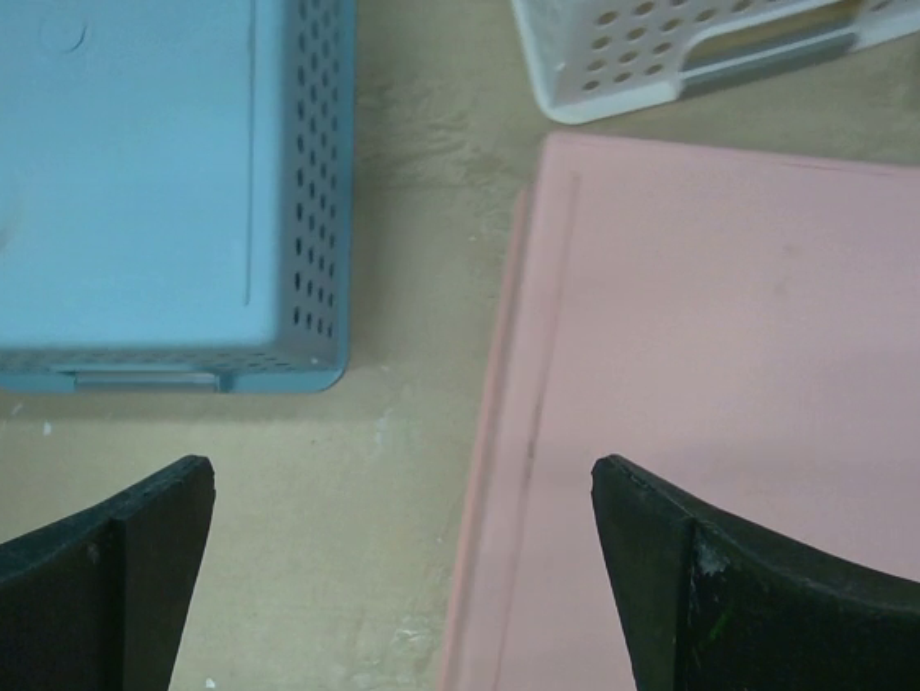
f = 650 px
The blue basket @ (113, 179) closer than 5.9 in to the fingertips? no
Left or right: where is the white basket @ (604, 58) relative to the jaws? right
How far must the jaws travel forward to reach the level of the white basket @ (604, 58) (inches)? about 8.4 in
